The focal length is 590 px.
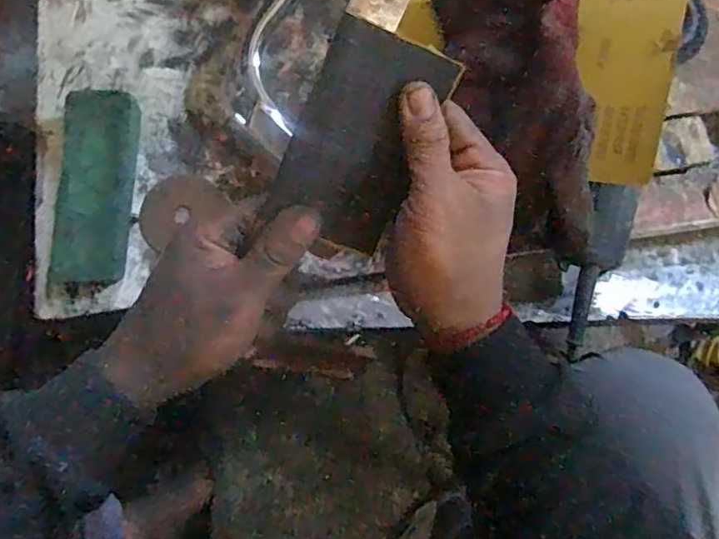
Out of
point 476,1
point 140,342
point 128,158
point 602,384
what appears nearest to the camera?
point 140,342

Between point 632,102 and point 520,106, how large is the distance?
0.320 ft

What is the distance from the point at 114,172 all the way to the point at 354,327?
0.266 m

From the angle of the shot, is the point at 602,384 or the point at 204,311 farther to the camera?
the point at 602,384

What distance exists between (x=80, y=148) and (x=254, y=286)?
0.329 m

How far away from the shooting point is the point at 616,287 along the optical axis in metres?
0.547

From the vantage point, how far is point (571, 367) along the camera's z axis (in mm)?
471

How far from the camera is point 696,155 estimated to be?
54.5 centimetres

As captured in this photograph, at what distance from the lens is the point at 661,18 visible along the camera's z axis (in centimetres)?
45.1

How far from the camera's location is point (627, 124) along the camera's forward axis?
46.2 centimetres

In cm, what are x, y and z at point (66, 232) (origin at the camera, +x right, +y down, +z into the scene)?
(-26.2, -3.6, 55.0)

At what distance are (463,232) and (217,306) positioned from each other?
0.132 m

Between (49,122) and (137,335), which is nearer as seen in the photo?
(137,335)

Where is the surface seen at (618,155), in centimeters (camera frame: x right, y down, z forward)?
(21.5, -9.5, 46.5)

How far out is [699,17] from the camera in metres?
0.462

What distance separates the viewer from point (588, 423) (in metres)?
0.438

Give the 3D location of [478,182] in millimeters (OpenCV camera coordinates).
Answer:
(62, -46, 296)

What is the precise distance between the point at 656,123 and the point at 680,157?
0.121 metres

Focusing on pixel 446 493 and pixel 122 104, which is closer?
pixel 446 493

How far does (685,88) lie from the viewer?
554 millimetres

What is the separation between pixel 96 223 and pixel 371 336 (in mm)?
274

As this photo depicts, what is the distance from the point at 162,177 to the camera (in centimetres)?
57.3

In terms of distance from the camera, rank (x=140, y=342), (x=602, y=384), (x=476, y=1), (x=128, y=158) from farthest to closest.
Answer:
(x=128, y=158) → (x=476, y=1) → (x=602, y=384) → (x=140, y=342)
